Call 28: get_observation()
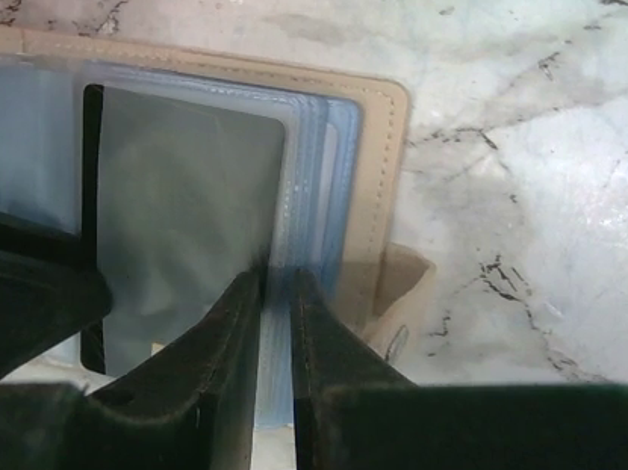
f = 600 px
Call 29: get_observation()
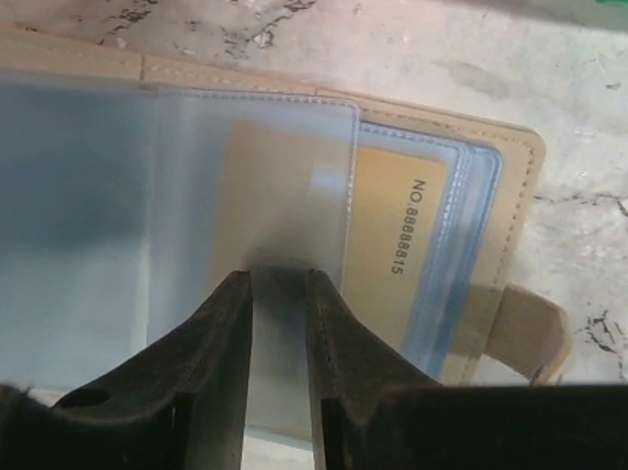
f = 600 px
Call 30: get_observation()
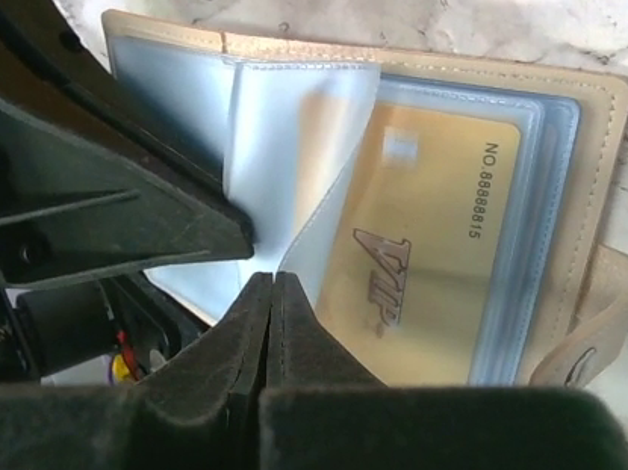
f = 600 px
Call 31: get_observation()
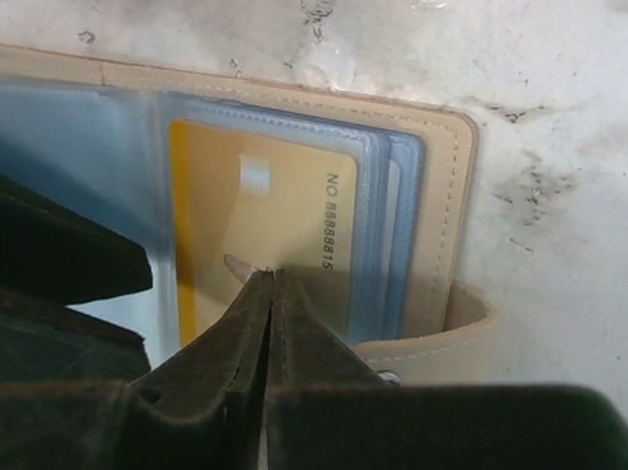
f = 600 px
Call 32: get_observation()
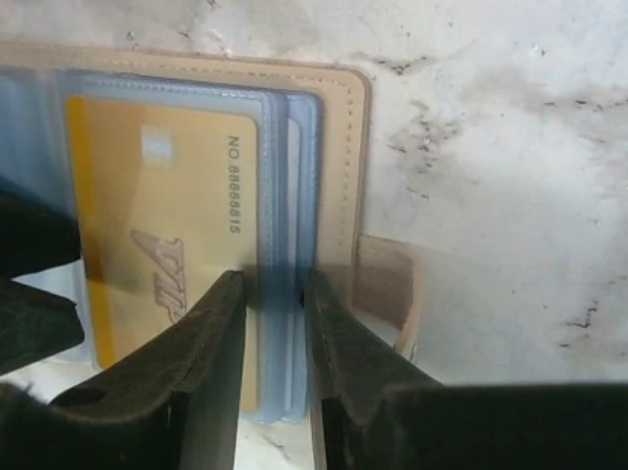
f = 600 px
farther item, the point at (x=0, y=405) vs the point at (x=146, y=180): the point at (x=146, y=180)
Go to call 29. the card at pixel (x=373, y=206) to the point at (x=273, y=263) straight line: 3.0 cm
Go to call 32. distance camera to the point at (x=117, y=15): 14.6 cm
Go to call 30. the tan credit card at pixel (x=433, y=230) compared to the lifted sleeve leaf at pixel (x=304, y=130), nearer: the lifted sleeve leaf
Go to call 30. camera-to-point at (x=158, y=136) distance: 17.0 cm
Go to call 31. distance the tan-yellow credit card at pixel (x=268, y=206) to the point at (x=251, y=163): 1.1 cm
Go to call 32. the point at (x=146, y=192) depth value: 15.2 cm
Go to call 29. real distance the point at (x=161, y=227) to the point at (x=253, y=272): 2.7 cm
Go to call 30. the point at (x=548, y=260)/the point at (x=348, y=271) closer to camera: the point at (x=548, y=260)
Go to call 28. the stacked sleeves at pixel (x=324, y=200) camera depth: 14.5 cm
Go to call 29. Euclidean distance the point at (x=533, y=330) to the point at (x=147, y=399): 10.9 cm
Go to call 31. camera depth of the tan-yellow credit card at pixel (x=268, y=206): 14.8 cm
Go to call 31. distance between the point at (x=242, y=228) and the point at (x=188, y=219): 1.8 cm
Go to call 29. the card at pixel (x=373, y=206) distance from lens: 15.1 cm
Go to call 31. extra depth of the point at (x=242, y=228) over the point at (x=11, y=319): 3.1 cm
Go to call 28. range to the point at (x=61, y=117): 15.6 cm
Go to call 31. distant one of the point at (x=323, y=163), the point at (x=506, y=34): the point at (x=323, y=163)
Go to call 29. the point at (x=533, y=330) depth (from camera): 15.1 cm
